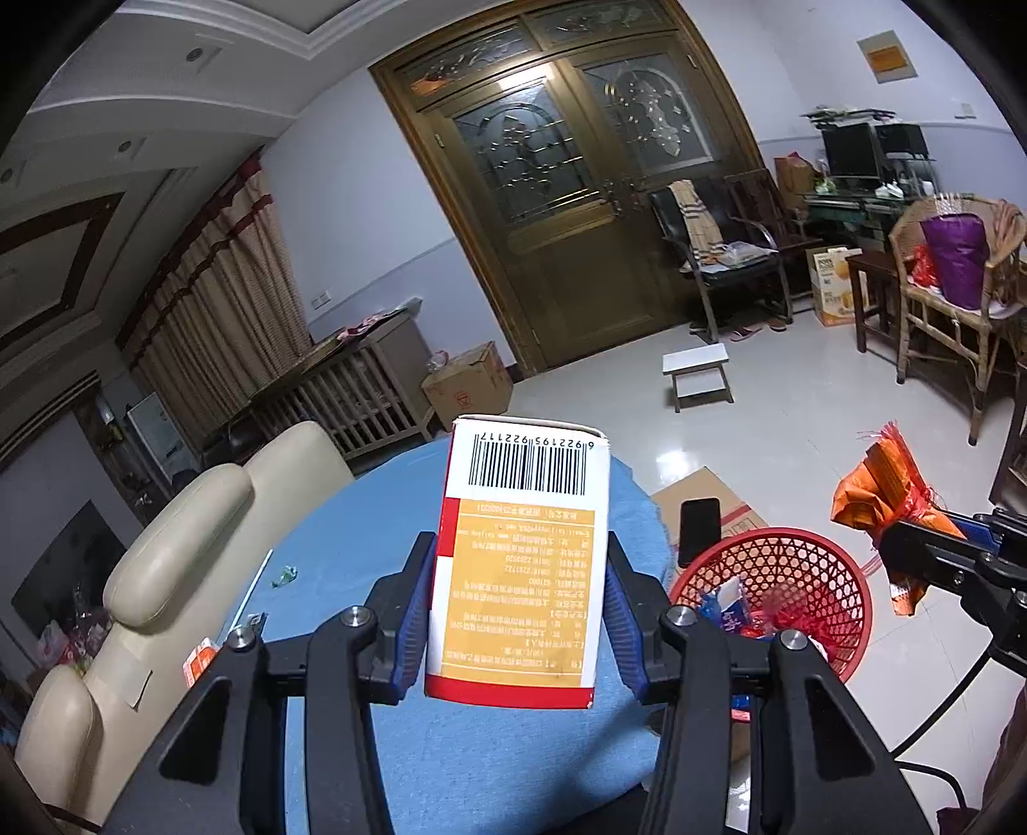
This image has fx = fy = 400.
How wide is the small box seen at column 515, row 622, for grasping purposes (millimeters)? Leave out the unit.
42
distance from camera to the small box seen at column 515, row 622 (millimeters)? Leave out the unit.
88
